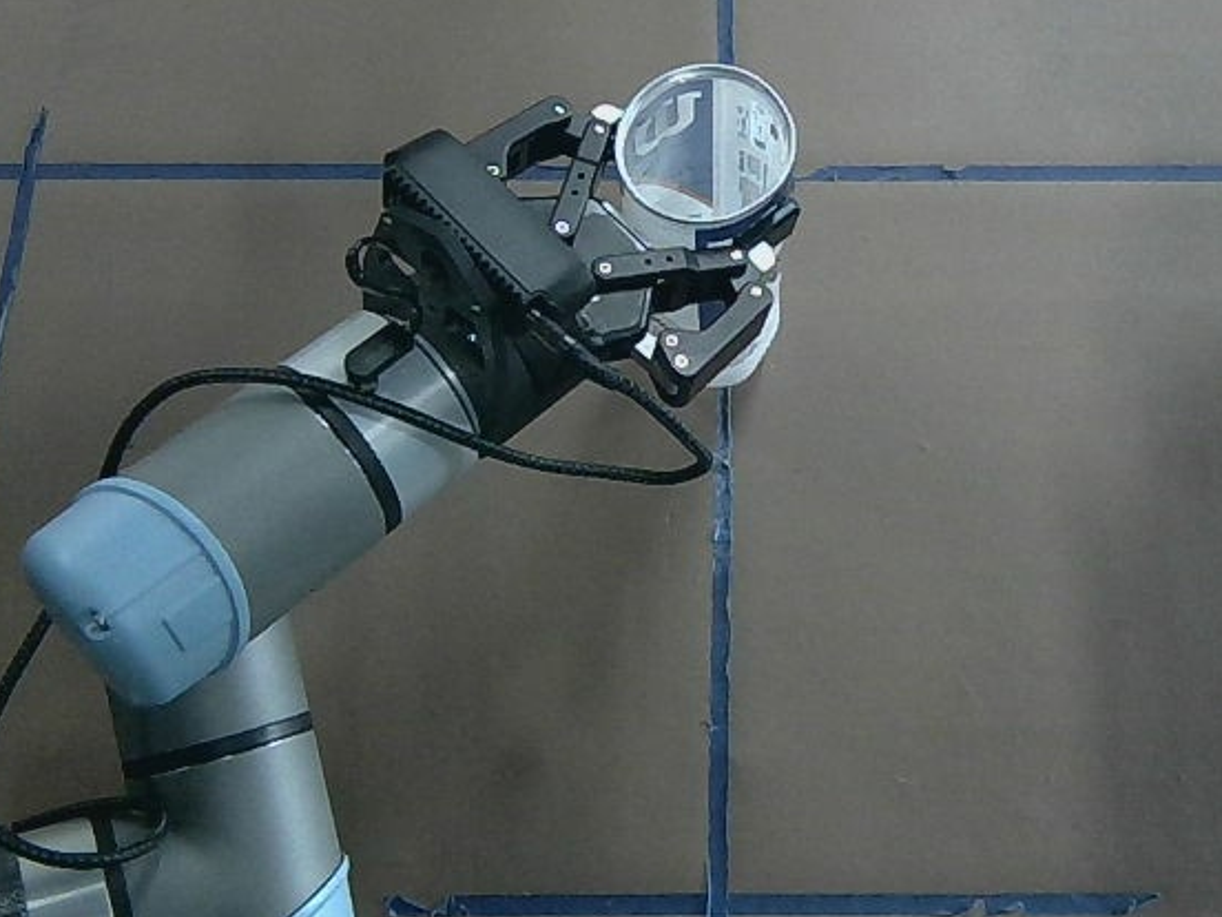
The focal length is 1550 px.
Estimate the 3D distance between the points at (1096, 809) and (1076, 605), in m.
0.103
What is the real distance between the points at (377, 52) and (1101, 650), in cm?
54.1
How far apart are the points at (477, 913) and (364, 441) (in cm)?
31.4
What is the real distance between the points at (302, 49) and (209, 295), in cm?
16.5
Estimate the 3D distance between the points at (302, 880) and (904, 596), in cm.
33.6
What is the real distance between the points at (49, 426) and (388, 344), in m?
0.372
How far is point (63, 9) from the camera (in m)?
0.931
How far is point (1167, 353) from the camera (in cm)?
86.1
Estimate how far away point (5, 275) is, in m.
0.868
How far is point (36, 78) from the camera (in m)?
0.914
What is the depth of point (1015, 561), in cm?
81.8
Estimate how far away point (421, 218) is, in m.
0.536
